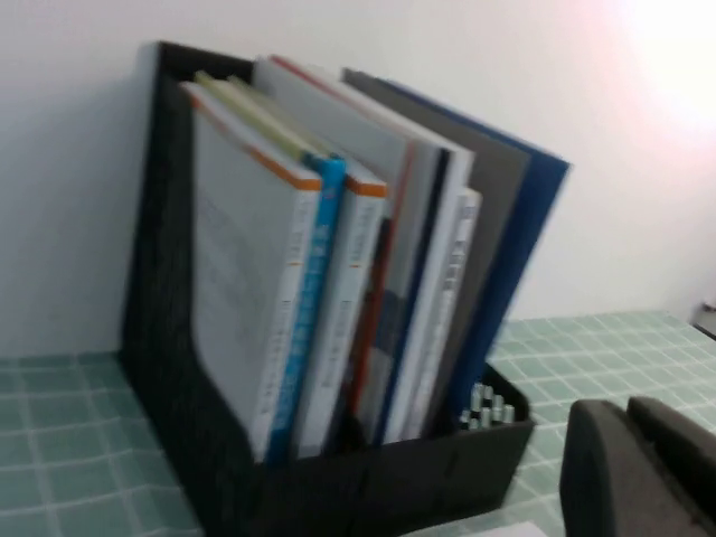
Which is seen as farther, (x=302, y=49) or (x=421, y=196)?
(x=302, y=49)

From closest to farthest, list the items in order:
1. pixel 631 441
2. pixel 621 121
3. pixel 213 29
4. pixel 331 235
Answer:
1. pixel 631 441
2. pixel 331 235
3. pixel 213 29
4. pixel 621 121

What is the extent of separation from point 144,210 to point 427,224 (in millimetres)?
259

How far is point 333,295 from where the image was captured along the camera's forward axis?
0.387m

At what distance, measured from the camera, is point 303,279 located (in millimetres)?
376

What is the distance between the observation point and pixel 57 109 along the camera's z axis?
487mm

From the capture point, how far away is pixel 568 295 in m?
0.949

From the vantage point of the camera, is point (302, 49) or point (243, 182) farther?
point (302, 49)

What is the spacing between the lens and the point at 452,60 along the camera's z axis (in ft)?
2.162

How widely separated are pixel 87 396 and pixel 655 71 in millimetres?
728

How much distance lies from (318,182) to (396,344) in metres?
0.129

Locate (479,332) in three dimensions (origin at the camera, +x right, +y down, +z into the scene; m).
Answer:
(0.082, 0.040, 0.469)

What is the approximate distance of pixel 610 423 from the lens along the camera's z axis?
10.1 cm

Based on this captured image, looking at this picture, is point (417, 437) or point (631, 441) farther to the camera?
point (417, 437)

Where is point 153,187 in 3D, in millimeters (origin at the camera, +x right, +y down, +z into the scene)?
(-158, -67, 523)

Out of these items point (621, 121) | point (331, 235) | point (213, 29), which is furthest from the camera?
point (621, 121)

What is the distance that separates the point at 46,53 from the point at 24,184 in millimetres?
96

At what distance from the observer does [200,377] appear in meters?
0.460

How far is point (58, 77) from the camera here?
0.478 meters

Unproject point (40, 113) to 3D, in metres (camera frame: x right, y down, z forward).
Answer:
(-0.224, -0.114, 0.483)

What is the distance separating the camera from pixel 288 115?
454mm

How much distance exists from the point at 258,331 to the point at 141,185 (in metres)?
0.221

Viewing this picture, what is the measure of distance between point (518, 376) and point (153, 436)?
416 millimetres
